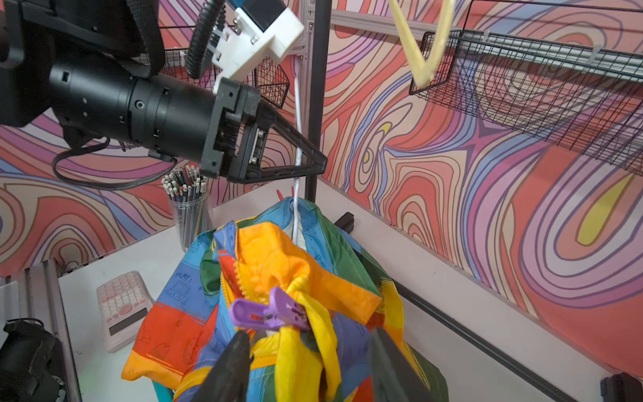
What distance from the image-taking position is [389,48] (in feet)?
2.091

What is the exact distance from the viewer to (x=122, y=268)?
0.564 m

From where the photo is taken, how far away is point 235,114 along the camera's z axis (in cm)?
18.1

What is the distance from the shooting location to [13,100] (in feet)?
0.492

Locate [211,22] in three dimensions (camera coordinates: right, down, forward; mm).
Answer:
(-69, -103, 157)

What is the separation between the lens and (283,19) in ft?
0.682

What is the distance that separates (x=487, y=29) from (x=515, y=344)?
0.566 metres

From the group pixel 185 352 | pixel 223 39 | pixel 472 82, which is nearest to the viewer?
pixel 223 39

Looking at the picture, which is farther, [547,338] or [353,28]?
[353,28]

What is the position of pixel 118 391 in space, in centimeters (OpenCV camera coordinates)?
(-31.8, 27.8, 40.4)

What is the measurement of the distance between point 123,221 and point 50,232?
132 millimetres

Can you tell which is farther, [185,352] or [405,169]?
[405,169]

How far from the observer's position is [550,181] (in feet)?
1.713

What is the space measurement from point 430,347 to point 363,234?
0.959 ft

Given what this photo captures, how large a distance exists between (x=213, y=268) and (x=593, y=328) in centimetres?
71.8

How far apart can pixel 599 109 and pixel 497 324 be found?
40.6 centimetres

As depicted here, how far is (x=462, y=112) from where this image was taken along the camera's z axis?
1.914ft

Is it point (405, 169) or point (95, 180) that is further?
point (405, 169)

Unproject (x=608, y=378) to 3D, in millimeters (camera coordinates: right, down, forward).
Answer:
(508, 293, 504)

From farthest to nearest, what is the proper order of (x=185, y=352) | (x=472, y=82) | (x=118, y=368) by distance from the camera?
(x=472, y=82) > (x=118, y=368) > (x=185, y=352)

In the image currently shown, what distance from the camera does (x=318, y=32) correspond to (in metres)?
0.345

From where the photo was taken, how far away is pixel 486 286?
665 millimetres

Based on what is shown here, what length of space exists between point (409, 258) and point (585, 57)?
46.8 centimetres
